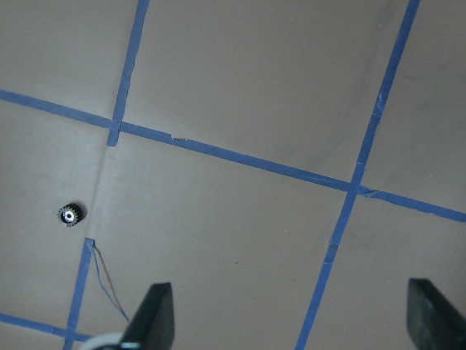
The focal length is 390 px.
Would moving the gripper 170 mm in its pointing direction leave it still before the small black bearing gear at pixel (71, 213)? yes
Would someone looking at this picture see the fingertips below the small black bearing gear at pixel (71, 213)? yes
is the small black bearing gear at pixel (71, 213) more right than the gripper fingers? no
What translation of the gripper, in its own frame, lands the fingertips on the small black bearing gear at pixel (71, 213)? left by 200 mm, then down by 30 mm, then forward by 224 mm
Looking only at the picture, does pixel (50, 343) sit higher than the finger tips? no
